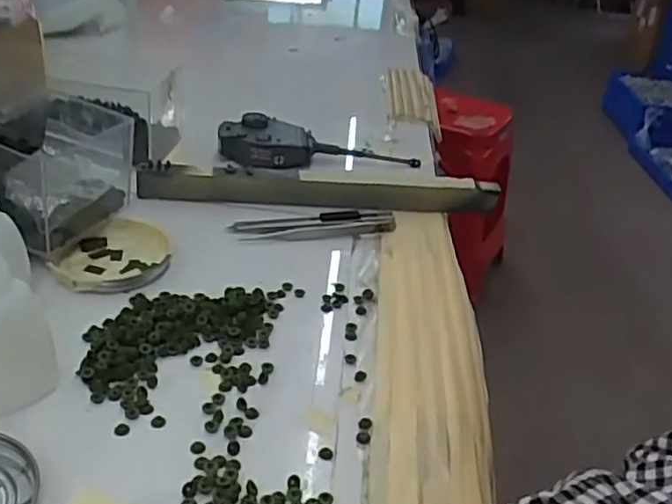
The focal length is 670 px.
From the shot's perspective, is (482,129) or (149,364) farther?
(482,129)

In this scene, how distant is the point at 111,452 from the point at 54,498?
0.034 m

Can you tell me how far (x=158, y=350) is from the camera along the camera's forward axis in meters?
0.381

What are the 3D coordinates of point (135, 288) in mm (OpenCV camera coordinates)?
(-129, 24, 430)

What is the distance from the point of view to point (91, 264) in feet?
1.480

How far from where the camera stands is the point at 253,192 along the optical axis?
1.777ft

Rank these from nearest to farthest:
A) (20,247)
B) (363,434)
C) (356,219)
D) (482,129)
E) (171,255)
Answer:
(363,434), (20,247), (171,255), (356,219), (482,129)

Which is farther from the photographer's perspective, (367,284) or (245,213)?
(245,213)

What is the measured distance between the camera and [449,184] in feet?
1.824

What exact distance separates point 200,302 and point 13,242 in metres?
0.114

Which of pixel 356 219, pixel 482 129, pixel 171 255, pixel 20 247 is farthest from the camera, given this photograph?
pixel 482 129

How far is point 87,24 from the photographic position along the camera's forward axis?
94.9 cm

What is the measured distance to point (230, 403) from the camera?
0.354m

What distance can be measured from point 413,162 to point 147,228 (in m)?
0.280

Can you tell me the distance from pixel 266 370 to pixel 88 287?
0.436 feet

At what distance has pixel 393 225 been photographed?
53.6 centimetres

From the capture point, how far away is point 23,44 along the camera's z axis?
2.065 feet

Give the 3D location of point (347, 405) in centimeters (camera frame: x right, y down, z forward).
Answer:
(0.6, 8.3, 36.5)

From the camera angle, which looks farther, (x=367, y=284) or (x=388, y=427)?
(x=367, y=284)

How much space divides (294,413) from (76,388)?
0.117 metres

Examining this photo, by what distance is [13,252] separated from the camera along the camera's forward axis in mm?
391

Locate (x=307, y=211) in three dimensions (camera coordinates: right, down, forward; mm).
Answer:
(-23, -33, 541)
